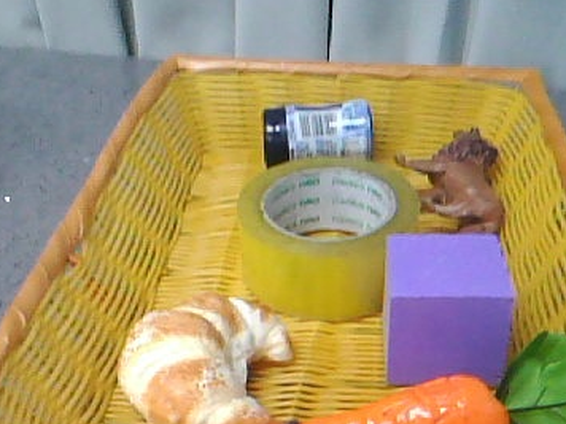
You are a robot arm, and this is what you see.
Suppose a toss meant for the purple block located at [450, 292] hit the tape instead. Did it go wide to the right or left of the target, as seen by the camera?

Left

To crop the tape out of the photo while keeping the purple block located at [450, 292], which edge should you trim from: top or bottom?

Top

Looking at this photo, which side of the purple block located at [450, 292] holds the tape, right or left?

Left

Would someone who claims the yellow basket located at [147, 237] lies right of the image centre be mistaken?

Yes

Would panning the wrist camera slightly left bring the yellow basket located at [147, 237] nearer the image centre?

Yes

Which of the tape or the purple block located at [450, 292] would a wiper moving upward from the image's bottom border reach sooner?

The purple block

